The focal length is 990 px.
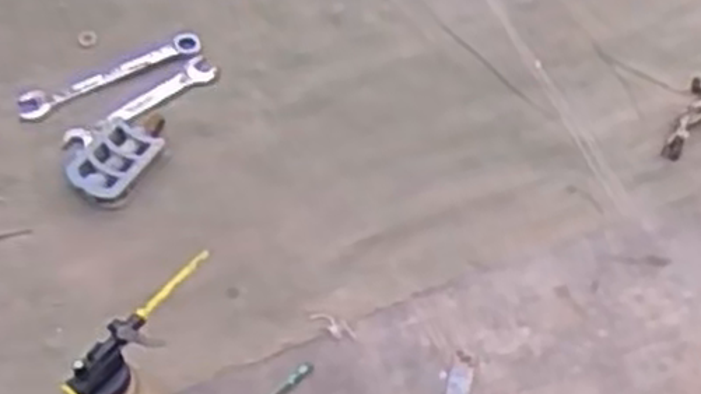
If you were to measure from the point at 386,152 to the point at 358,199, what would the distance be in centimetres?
5.8

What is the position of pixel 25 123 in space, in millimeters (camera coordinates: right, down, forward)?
(-341, -77, 1080)

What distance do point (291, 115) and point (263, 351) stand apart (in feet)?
0.938

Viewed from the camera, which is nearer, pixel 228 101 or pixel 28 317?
pixel 28 317

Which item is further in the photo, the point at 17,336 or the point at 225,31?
the point at 225,31

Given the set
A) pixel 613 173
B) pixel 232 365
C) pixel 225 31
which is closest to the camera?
pixel 232 365

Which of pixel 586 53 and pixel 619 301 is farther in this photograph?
pixel 586 53

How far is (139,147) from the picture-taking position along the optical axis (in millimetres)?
1027

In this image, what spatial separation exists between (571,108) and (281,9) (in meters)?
0.354

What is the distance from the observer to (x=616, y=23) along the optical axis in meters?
1.111

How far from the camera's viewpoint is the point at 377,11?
1.152 m

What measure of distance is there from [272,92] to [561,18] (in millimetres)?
340

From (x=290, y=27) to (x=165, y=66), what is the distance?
144mm

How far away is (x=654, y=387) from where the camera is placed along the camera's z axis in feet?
2.924

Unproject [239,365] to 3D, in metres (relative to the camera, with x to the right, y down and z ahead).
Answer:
(-0.101, 0.155, 0.915)

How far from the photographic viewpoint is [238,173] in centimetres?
104.0

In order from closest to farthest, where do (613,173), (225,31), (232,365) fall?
(232,365) < (613,173) < (225,31)

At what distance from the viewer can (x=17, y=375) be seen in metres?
0.913

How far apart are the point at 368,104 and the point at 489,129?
134 millimetres

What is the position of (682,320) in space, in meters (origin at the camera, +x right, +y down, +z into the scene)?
(0.321, 0.120, 0.930)

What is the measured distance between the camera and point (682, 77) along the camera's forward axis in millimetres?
1062

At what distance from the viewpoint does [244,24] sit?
1.124 meters

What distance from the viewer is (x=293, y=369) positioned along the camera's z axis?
2.990 ft
